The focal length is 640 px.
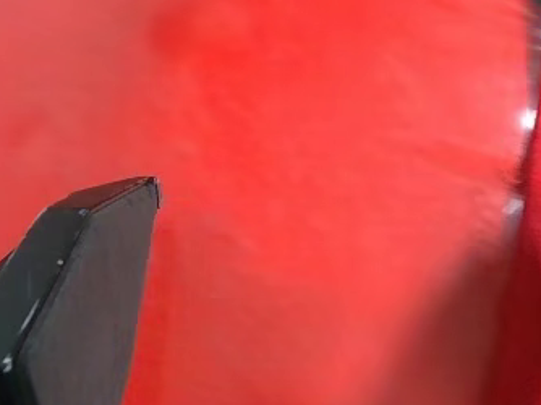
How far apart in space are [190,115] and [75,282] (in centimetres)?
6.2

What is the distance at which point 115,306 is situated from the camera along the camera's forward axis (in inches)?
3.34

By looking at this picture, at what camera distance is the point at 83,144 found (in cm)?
12.6

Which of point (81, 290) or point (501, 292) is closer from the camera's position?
point (81, 290)

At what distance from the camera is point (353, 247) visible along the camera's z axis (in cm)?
11.7

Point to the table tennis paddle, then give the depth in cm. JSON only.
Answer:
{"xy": [222, 127], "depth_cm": 12.7}

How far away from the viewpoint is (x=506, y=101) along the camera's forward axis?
0.13 m

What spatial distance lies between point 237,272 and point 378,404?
33mm

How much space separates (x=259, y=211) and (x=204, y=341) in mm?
26

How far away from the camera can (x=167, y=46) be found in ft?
0.44

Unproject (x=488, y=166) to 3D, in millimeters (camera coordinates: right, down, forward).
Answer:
(42, -7, 122)

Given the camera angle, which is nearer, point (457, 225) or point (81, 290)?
point (81, 290)

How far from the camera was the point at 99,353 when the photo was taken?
0.08 metres

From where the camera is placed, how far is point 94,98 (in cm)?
13.0

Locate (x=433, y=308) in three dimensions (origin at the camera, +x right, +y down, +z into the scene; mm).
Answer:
(29, 19, 113)

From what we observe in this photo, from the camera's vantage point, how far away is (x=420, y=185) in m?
0.12
